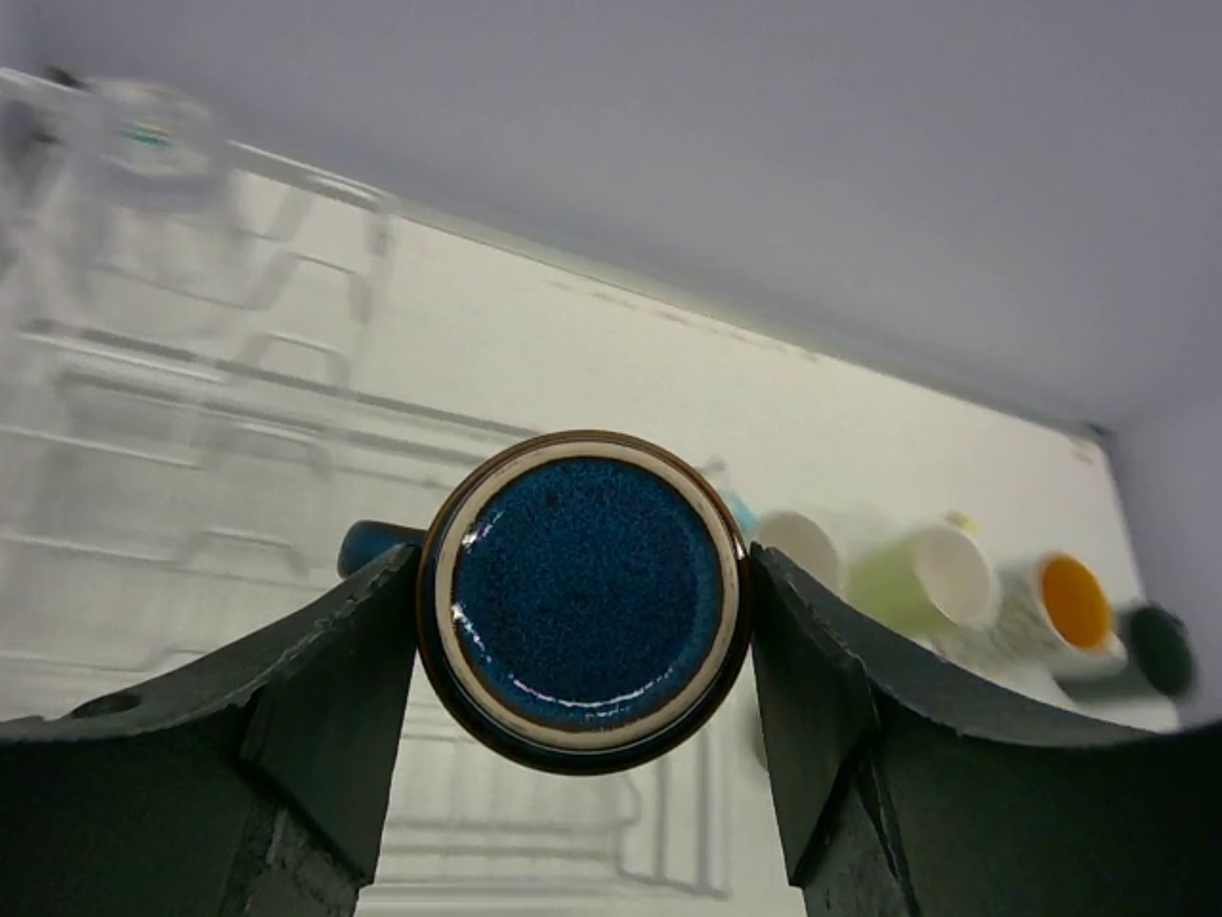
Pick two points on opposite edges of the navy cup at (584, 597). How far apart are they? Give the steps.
Actual size ≈ 5.6 cm
Edge pixels: (584, 430), (584, 774)
Size in the image = 774 - 430 = 344 px
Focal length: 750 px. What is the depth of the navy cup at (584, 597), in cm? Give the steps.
Distance = focal length · actual size / size in the image = 750 · 5.6 / 344 = 12.2 cm
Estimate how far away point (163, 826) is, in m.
0.077
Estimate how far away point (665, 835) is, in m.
0.513
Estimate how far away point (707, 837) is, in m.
0.524
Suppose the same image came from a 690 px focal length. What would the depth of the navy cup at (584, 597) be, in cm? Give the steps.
Distance = focal length · actual size / size in the image = 690 · 5.6 / 344 = 11.2 cm
